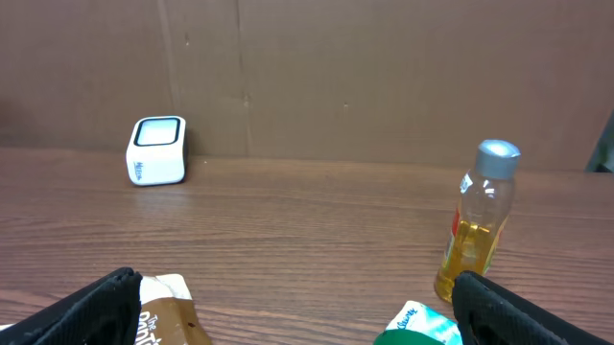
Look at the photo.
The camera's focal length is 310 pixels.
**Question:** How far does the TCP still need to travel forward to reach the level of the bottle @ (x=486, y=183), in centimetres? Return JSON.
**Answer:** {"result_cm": 16.5}

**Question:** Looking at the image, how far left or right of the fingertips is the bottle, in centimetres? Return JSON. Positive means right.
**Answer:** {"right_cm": 15.5}

